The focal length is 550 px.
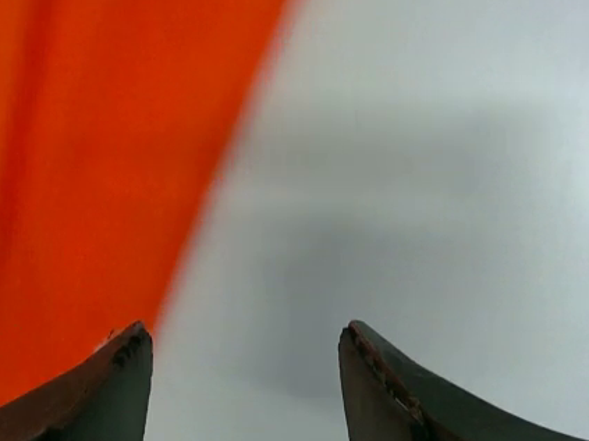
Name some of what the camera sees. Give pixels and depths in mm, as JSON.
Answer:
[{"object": "orange t-shirt", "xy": [75, 118], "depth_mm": 282}]

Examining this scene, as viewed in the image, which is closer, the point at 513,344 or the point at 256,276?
the point at 513,344

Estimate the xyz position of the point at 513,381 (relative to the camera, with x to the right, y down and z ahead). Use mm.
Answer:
(91, 68, 234)

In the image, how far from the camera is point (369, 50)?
0.799ft

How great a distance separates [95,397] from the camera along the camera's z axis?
0.089 m

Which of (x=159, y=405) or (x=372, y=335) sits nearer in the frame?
(x=372, y=335)

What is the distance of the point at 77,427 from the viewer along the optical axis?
78 millimetres

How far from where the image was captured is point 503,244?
0.759ft

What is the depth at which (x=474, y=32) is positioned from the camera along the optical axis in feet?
0.756

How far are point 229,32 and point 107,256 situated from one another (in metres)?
0.130

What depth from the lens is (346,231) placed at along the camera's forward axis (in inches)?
9.94

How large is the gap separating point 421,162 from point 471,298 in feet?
0.202

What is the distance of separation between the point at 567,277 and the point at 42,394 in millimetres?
203

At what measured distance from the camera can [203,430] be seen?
28.7cm

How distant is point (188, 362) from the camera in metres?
0.286

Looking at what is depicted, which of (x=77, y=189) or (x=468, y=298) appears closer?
(x=468, y=298)

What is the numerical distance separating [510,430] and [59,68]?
27.9cm

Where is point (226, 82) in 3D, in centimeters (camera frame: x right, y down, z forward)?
(-3.2, -6.3, 25.4)
